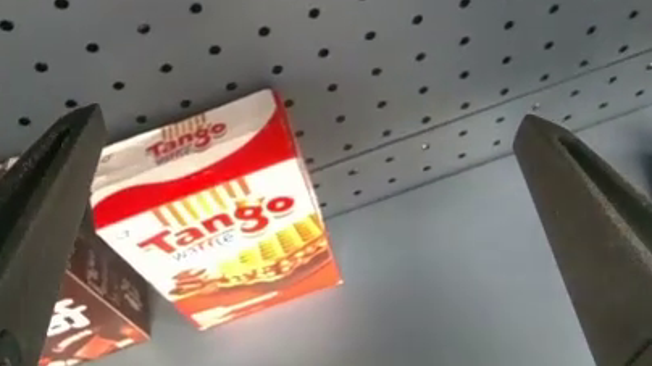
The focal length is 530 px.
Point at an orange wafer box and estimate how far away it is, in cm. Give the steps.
Pixel: (205, 203)
Edge pixels: (116, 251), (308, 184)
Apparent size = sqrt((308 - 116)**2 + (251 - 184)**2) = 203 px
True size ~ 9.8 cm
Distance from the camera = focal length * true size / apparent size = 530 * 9.8 / 203 = 25.6 cm
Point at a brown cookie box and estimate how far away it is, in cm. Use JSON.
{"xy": [100, 315], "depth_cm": 31.3}
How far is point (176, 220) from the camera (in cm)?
25.0
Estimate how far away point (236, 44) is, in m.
0.252
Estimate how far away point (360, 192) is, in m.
0.357
